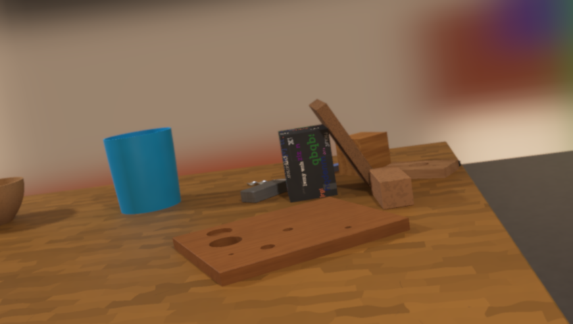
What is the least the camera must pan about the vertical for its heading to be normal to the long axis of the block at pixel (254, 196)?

About 46 degrees

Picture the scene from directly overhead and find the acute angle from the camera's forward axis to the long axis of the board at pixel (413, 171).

About 54 degrees

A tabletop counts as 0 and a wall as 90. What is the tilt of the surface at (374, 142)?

About 90 degrees

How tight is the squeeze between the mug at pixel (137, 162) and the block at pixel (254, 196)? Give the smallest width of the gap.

About 107 millimeters

